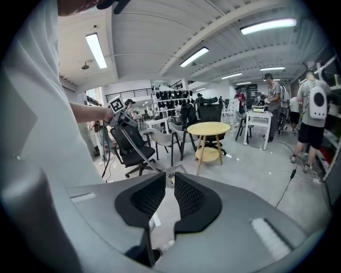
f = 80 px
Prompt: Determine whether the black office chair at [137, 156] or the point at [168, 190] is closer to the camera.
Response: The point at [168, 190].

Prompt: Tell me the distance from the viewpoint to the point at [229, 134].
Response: ~226.2 cm.

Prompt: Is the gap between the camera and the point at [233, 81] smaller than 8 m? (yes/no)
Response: Yes.

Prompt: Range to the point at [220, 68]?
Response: ~312.0 cm.

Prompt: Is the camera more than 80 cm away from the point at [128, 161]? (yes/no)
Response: Yes.

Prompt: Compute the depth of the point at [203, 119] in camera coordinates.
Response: ~174.8 cm.

